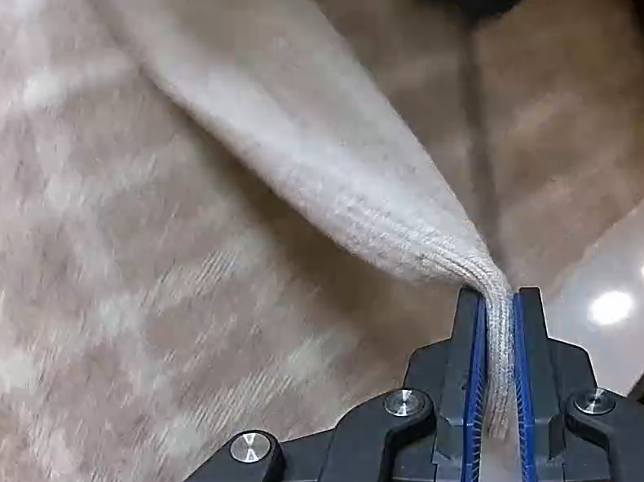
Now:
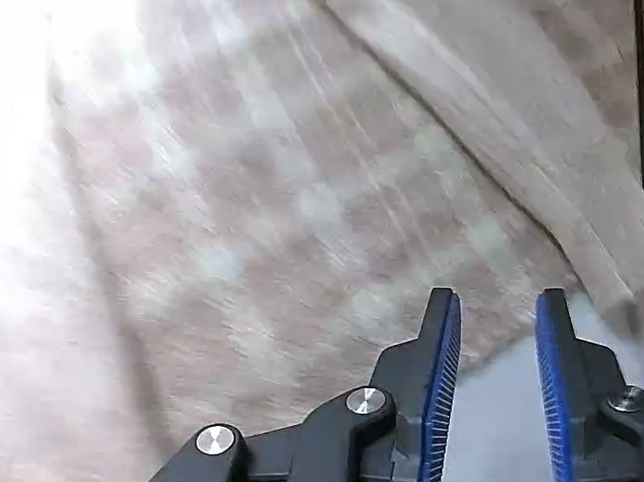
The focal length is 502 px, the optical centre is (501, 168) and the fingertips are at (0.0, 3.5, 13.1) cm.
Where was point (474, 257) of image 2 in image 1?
[288, 384]
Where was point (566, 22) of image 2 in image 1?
[420, 105]
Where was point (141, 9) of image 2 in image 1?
out of view
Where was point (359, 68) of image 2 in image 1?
[170, 154]
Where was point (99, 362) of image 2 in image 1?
out of view
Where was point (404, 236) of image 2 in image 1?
[212, 359]
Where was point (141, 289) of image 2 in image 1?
out of view
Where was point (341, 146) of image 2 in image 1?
[144, 247]
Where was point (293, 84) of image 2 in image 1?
[99, 162]
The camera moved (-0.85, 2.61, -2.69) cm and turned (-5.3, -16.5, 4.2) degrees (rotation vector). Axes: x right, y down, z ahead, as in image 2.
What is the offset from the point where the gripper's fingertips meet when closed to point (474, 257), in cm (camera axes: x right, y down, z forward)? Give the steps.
Same point in image 1: (288, 384)
Lens distortion: too large to triangulate
Depth by eye ≈ 18.5 cm
Right of the camera = (x − centre x) × depth / focal length = (474 − 501) × 18.5 / 502 = -1.0 cm
Down from the camera = (y − centre y) × depth / focal length = (257 − 168) × 18.5 / 502 = 3.3 cm
From the fingertips = (right, down, depth) − fingertips = (-1.0, 3.3, 18.5) − (0.0, 3.5, 13.1) = (-1.0, -0.2, 5.4) cm
Between the fingers? no
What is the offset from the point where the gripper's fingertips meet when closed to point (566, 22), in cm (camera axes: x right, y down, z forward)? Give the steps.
Same point in image 1: (420, 105)
Lens distortion: too large to triangulate
Depth by eye ≈ 24.0 cm
Right of the camera ≈ 3.2 cm
Down from the camera ≈ -7.2 cm
From the fingertips = (right, down, depth) − fingertips = (3.2, -7.2, 24.0) − (0.0, 3.5, 13.1) = (3.2, -10.7, 10.9) cm
Between the fingers? no
